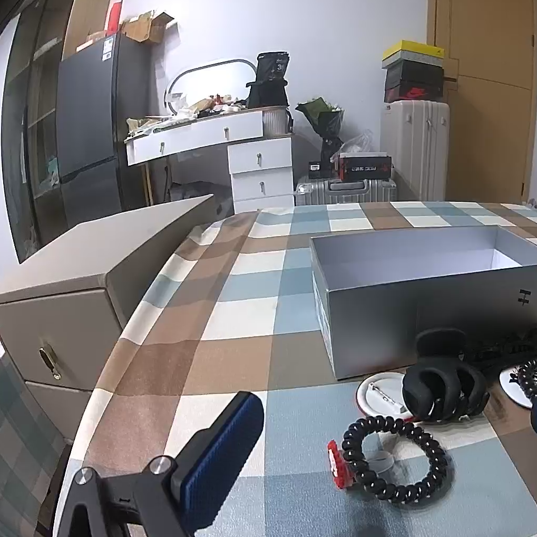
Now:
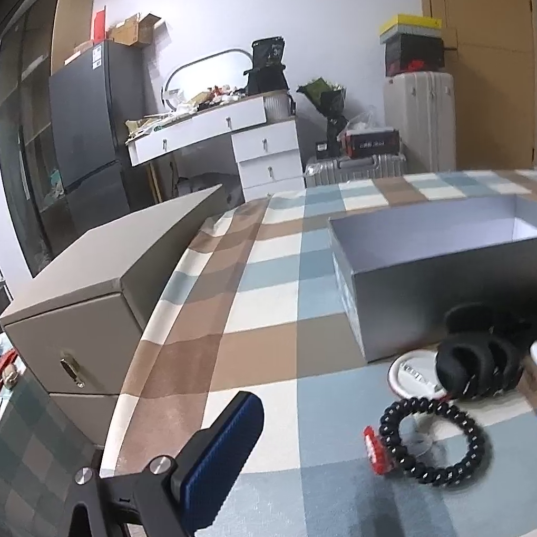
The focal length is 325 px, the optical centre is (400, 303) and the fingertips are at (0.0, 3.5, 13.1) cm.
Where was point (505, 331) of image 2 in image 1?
[474, 358]
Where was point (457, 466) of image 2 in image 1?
[418, 485]
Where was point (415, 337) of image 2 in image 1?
[387, 358]
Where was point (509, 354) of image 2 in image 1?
[476, 381]
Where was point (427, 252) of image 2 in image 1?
[405, 276]
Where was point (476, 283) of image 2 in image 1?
[450, 310]
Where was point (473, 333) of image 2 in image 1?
[442, 359]
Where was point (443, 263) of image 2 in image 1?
[419, 288]
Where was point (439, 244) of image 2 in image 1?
[417, 269]
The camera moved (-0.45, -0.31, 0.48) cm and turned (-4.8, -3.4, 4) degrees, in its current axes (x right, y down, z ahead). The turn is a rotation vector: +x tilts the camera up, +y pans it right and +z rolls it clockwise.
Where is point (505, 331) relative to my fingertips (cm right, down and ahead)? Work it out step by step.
In image 1: (474, 358)
Lens distortion: small
With the camera's turn undone = (474, 358) rotated by (4.8, 3.4, -4) degrees = (496, 325)
Parallax in x = 496 - 505 = -9 px, too small to triangulate
Depth by eye ≈ 19.3 cm
Right of the camera ≈ 6.4 cm
Down from the camera ≈ 1.7 cm
From the fingertips = (right, down, depth) - fingertips = (6.4, 1.7, 19.3) - (0.0, 3.5, 13.1) = (6.4, -1.8, 6.2) cm
Between the fingers? no
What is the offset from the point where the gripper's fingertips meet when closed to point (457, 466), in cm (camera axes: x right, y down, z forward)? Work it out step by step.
In image 1: (418, 485)
Lens distortion: too large to triangulate
Depth by eye ≈ 13.0 cm
Right of the camera ≈ 2.5 cm
Down from the camera ≈ 7.2 cm
From the fingertips = (right, down, depth) - fingertips = (2.5, 7.2, 13.0) - (0.0, 3.5, 13.1) = (2.5, 3.7, -0.1) cm
Between the fingers? no
